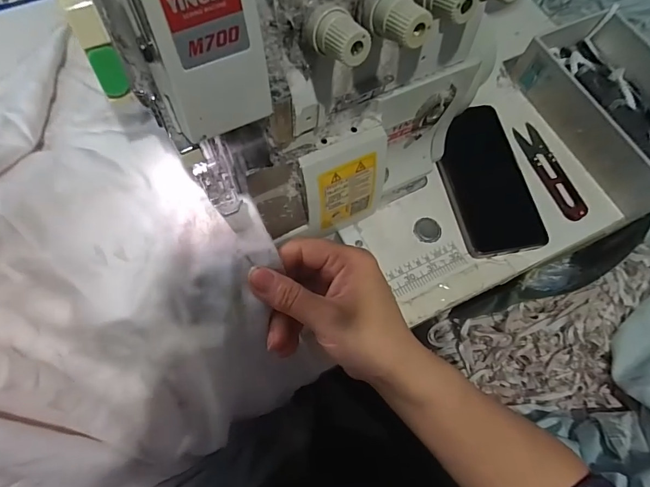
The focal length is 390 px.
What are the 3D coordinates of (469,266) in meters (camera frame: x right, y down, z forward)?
(0.136, 0.024, 0.378)

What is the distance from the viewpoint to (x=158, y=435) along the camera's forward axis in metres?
0.27

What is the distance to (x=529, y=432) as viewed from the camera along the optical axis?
0.965 ft

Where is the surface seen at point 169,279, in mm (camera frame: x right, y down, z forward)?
(-95, 22, 228)

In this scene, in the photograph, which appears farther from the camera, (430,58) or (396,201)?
(396,201)

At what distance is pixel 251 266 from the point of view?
0.25 meters

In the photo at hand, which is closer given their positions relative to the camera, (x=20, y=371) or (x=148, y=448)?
(x=20, y=371)

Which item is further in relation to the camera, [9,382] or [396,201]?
[396,201]

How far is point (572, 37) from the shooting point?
477mm

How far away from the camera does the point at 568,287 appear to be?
1.470ft

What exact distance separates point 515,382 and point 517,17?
0.58 meters

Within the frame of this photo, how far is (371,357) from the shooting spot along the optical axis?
233 millimetres

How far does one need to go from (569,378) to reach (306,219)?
2.083ft

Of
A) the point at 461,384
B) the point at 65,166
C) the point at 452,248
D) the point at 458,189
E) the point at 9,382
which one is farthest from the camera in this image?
the point at 458,189

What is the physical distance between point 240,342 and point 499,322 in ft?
2.00

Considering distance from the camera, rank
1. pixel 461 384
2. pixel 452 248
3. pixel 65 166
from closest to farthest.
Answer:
pixel 65 166 → pixel 461 384 → pixel 452 248

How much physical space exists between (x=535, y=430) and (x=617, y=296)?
540 millimetres

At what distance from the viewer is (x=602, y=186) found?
421mm

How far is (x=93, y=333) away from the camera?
229mm

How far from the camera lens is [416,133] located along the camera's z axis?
34.1cm

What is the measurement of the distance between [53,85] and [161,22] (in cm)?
17.5

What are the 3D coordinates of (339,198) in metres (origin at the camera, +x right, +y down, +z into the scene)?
(0.010, -0.034, 0.315)

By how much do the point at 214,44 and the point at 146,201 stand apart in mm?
118
